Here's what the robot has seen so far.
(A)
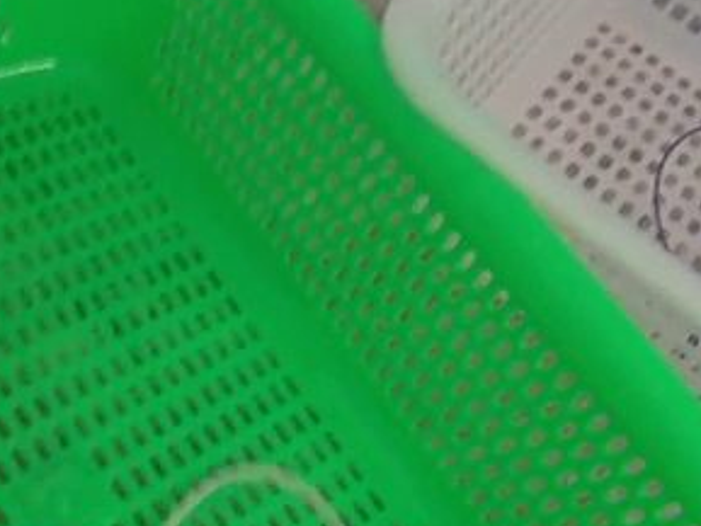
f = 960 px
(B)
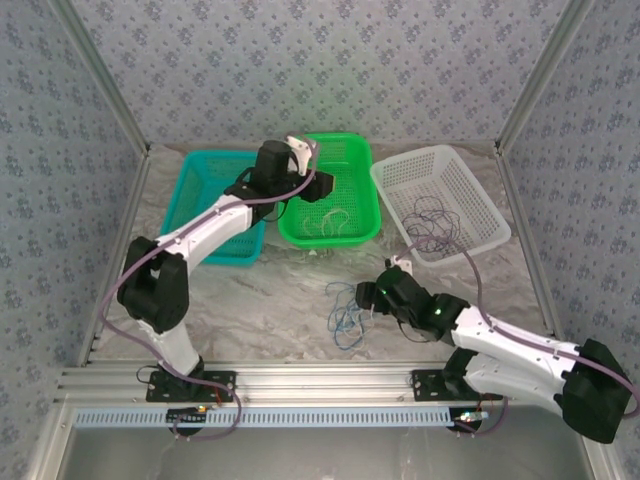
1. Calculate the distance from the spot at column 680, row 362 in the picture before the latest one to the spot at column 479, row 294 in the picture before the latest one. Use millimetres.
75
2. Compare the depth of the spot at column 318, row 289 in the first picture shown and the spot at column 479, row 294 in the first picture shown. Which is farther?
spot at column 318, row 289 in the first picture shown
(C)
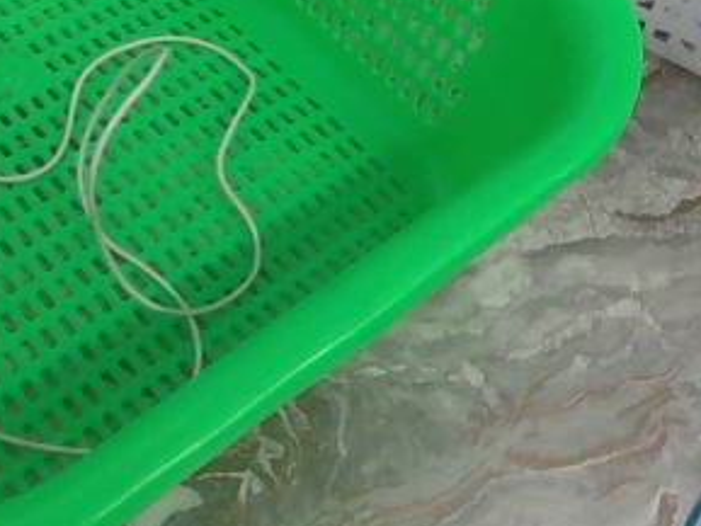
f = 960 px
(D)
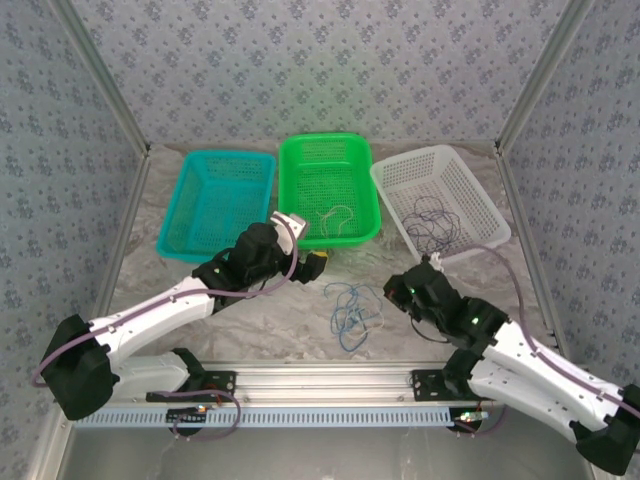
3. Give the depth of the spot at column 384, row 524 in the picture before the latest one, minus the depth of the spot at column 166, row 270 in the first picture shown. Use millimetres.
-56
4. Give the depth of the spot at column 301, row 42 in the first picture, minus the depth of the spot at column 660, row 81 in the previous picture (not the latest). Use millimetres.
-88
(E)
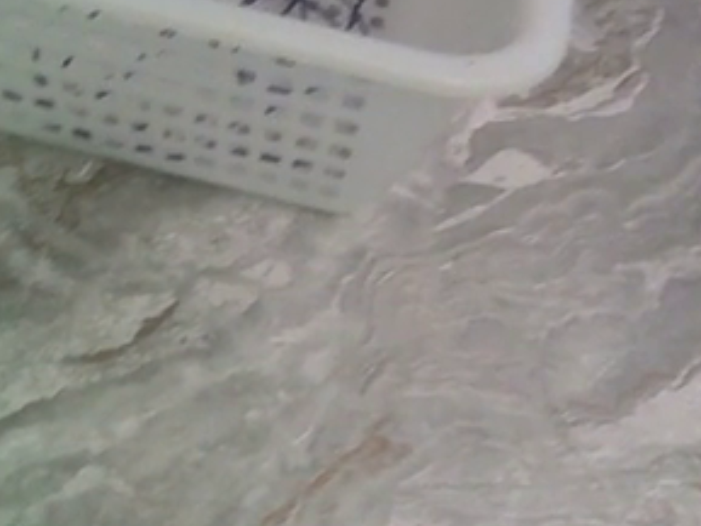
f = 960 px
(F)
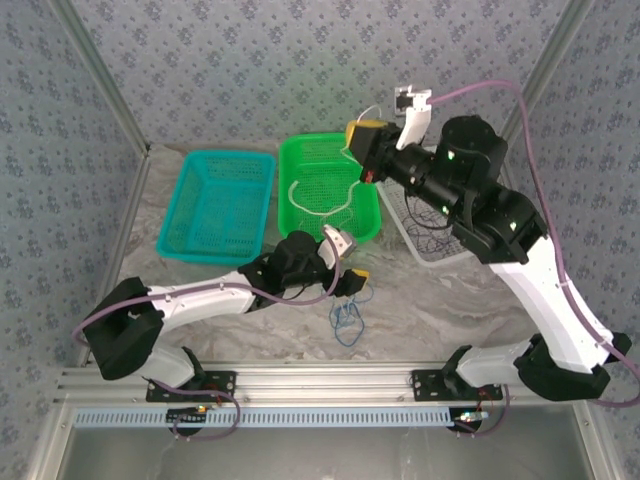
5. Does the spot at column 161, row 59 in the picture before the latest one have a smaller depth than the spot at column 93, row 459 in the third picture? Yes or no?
No.
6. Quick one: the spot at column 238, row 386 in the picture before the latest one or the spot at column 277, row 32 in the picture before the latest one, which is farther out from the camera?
spot at column 238, row 386 in the picture before the latest one
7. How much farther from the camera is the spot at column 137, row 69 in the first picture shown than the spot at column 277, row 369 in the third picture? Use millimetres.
159
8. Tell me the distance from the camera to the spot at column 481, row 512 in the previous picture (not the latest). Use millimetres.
282
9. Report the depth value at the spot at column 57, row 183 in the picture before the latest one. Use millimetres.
327
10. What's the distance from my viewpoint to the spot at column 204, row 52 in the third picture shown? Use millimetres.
357
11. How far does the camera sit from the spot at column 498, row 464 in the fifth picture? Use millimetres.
293
